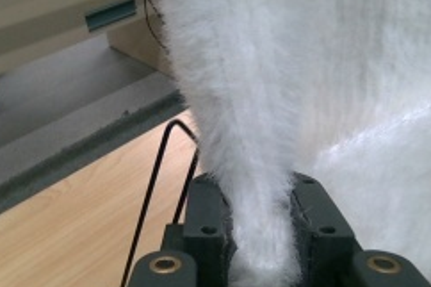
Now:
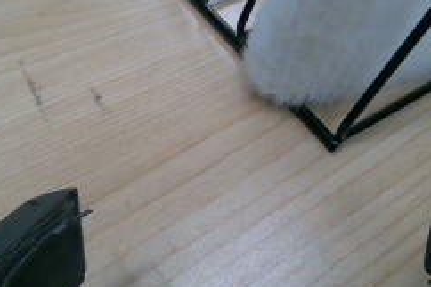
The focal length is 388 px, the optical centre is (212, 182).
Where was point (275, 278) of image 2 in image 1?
out of view
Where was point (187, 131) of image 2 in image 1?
out of view
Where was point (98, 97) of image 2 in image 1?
out of view
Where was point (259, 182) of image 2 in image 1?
out of view
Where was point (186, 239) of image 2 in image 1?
out of view
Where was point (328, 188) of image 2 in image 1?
out of view
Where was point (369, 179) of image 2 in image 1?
out of view
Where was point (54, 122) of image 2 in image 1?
out of view
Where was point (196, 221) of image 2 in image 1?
out of view
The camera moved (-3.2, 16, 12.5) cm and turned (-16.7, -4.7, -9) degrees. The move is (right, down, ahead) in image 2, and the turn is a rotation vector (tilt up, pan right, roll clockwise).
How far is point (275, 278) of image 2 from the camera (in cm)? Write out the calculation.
Match in image 1: out of view, so can't triangulate
Estimated depth ~ 12.0 cm
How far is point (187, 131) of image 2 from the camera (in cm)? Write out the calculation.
Match in image 1: out of view, so can't triangulate
Estimated depth ~ 14.8 cm
